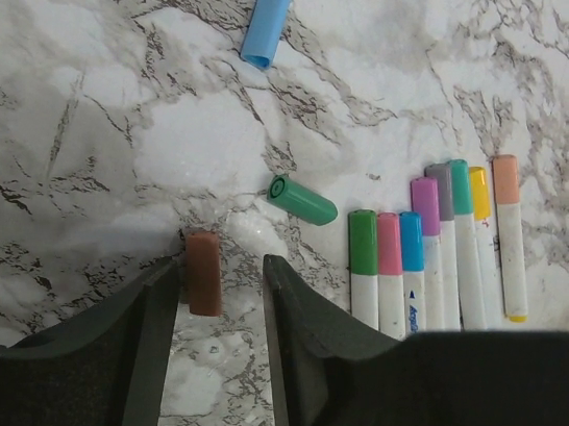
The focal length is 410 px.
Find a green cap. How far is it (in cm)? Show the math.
Position in the image: (364, 259)
Edges: (362, 209), (364, 274)
Size in pixels = sqrt((364 - 362)^2 + (274 - 209)^2) = 65 px
Real size ≈ 3.1 cm
Depth = focal length * real size / size in pixels = 410 * 3.1 / 65 = 19.6 cm
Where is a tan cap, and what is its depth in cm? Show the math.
Position in the image: (504, 166)
Edges: (504, 155), (507, 203)
Size in pixels = sqrt((507 - 504)^2 + (203 - 155)^2) = 48 px
Real size ≈ 3.1 cm
Depth = focal length * real size / size in pixels = 410 * 3.1 / 48 = 26.5 cm
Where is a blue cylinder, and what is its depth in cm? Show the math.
Position in the image: (262, 39)
Edges: (251, 18), (282, 27)
Size in pixels = sqrt((282 - 251)^2 + (27 - 18)^2) = 32 px
Real size ≈ 1.2 cm
Depth = focal length * real size / size in pixels = 410 * 1.2 / 32 = 15.4 cm
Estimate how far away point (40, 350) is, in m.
0.065
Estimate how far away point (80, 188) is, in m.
0.132
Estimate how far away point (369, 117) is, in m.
0.195
